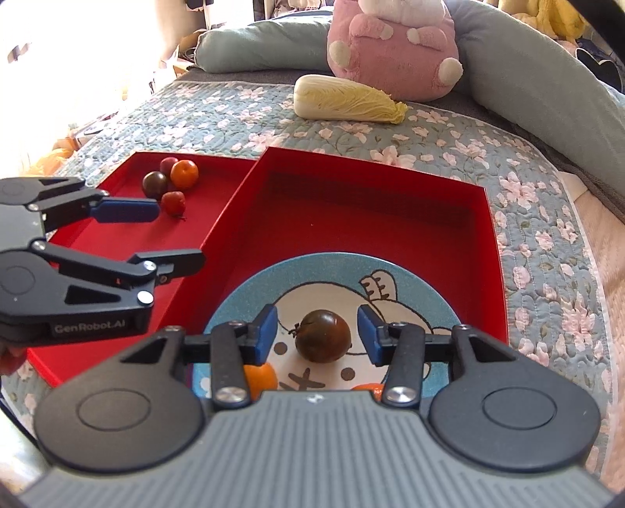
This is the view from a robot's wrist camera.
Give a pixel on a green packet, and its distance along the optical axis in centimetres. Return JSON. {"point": null, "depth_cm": null}
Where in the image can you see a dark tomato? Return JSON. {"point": [322, 340]}
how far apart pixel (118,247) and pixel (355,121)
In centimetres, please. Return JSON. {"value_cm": 41.6}
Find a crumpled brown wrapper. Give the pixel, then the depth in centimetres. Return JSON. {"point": null, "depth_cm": null}
